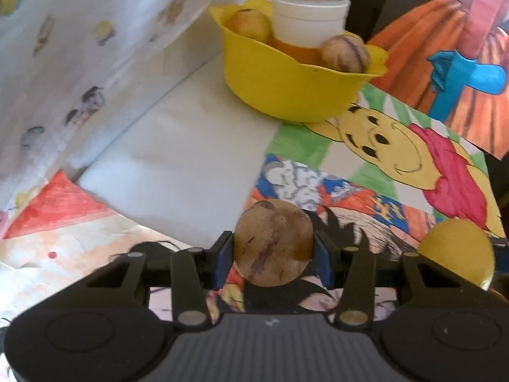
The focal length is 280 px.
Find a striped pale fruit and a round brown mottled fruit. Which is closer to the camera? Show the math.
Striped pale fruit: at (344, 54), depth ≈ 22.9 cm
Round brown mottled fruit: at (273, 241), depth ≈ 13.2 cm
Depths: 13.2 < 22.9
Closer: round brown mottled fruit
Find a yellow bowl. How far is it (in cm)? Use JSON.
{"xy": [289, 80], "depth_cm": 24.9}
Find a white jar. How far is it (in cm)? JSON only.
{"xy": [309, 13], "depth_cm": 22.9}
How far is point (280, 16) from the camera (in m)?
0.247
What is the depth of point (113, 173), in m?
0.210
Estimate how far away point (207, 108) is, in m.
0.300
